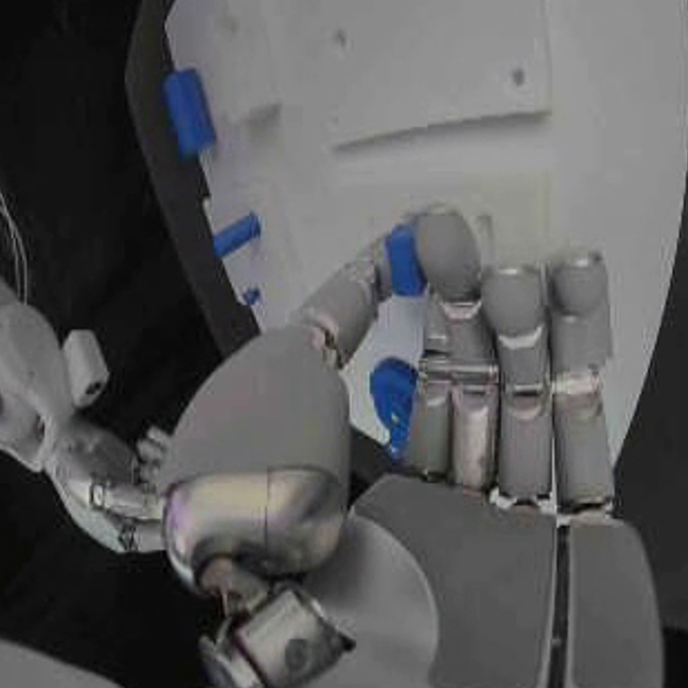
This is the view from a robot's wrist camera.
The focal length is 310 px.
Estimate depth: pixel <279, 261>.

23.0 cm

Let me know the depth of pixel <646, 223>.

6.9 cm

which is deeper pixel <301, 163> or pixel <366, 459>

pixel <366, 459>

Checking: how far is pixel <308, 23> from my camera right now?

11.9 cm

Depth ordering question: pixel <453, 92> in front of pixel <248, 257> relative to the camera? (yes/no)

yes

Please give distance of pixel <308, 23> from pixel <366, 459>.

33.5 cm

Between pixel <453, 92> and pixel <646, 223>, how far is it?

8.3 cm

